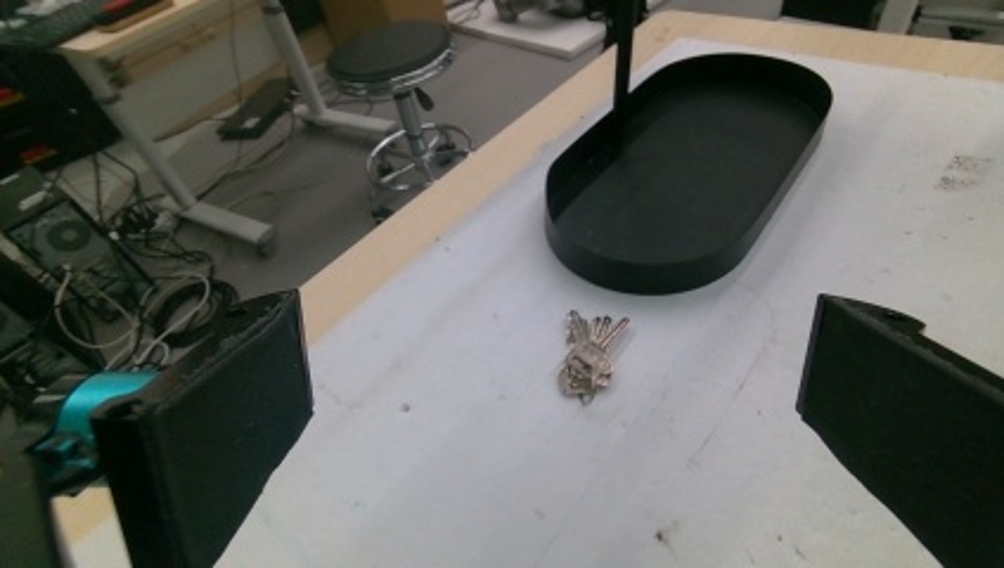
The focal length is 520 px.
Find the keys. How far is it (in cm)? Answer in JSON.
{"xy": [588, 353], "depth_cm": 31.3}
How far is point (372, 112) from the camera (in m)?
2.048
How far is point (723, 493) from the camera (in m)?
0.248
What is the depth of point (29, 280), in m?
1.224
